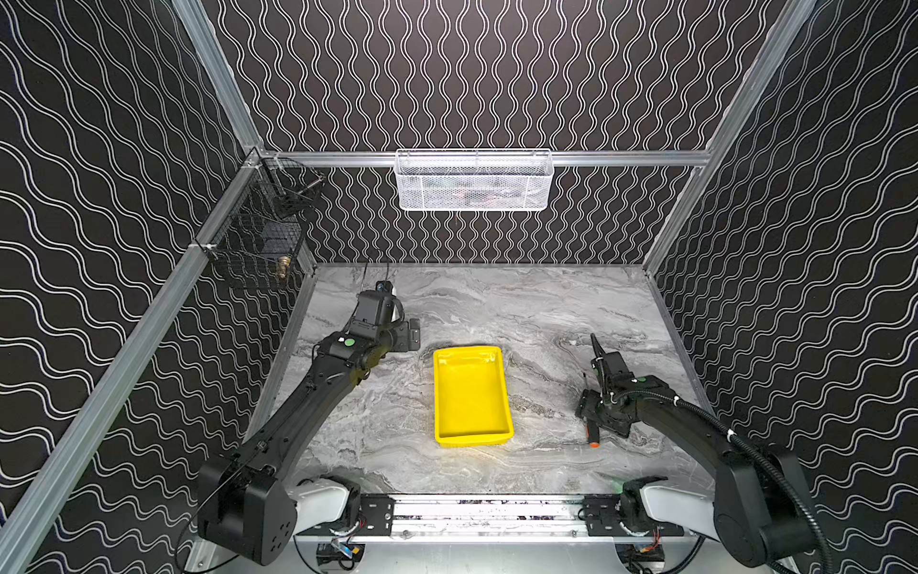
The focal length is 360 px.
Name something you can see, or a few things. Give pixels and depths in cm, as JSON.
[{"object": "aluminium corner frame post", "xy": [683, 212], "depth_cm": 106.7}, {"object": "aluminium linear base rail", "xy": [415, 518], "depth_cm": 76.9}]
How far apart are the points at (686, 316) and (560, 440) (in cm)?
56.6
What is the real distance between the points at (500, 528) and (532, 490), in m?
0.107
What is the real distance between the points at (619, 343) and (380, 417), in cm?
69.9
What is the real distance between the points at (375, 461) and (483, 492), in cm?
25.9
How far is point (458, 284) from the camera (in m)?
1.179
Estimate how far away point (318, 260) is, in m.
1.255
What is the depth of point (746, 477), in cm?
42.3
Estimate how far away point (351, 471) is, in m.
0.820
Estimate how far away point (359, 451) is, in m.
0.846
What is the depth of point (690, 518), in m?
0.541
